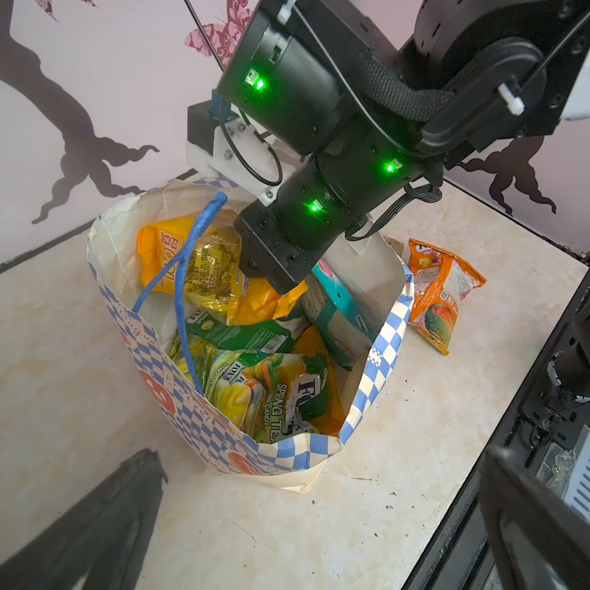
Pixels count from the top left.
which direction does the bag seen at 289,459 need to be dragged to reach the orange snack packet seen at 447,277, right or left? right
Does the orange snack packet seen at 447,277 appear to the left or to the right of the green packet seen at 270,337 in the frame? right
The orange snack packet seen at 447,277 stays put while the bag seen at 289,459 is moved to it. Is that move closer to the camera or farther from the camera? farther
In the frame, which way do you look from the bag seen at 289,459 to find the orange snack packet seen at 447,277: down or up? up
